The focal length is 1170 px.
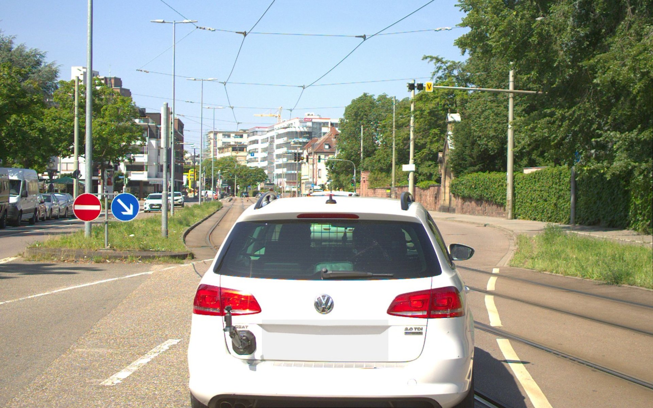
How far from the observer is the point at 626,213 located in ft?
141

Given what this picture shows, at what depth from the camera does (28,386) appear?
875cm

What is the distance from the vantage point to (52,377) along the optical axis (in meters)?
9.28

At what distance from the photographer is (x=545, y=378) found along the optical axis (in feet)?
30.8

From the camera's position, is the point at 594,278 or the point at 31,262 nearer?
the point at 594,278

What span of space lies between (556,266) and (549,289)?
409 centimetres

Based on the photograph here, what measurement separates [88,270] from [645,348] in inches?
454

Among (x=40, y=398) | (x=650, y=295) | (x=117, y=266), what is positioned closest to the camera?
(x=40, y=398)

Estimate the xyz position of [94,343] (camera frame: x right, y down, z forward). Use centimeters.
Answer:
(-220, 137, 1114)

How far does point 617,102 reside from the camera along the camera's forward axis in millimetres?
40248

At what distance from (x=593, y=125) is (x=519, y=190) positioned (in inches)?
761

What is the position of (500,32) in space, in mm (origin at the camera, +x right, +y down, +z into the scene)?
(6270, -5916, 41394)

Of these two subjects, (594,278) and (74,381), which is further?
(594,278)

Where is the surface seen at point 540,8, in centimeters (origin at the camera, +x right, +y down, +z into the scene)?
(709, -626, 3828)

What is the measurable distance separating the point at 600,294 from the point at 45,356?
31.9 ft

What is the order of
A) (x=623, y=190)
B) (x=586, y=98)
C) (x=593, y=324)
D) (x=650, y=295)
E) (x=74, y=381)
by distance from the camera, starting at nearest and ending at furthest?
1. (x=74, y=381)
2. (x=593, y=324)
3. (x=650, y=295)
4. (x=586, y=98)
5. (x=623, y=190)

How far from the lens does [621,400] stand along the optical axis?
27.8 feet

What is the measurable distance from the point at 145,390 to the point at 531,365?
3.54m

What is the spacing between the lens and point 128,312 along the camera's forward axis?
13.6 m

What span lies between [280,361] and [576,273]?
15.0 metres

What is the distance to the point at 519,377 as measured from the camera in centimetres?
935

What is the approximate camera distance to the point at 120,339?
452 inches
